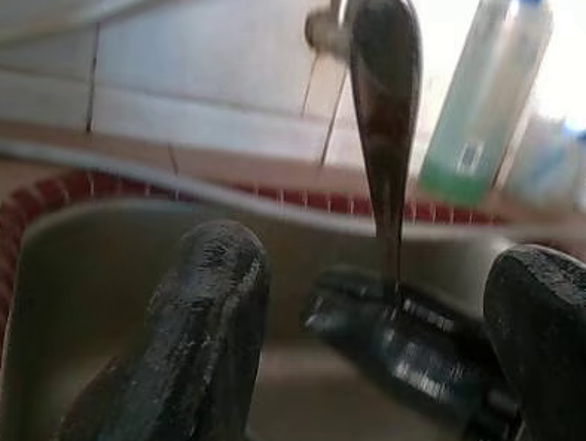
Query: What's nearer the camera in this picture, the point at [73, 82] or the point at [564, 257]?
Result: When the point at [73, 82] and the point at [564, 257] are compared by distance to the camera, the closer is the point at [564, 257].
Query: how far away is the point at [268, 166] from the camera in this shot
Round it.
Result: Looking through the camera, the point at [268, 166] is about 0.49 m away.
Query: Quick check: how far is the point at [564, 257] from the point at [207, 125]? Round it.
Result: The 3D distance between the point at [564, 257] and the point at [207, 125] comes to 0.41 m.
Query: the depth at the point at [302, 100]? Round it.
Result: Relative to the camera, the point at [302, 100] sits at a depth of 0.50 m.
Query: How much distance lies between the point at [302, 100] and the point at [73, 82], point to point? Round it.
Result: The distance from the point at [302, 100] to the point at [73, 82] is 0.17 m.
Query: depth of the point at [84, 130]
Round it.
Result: The point at [84, 130] appears at a camera distance of 0.45 m.
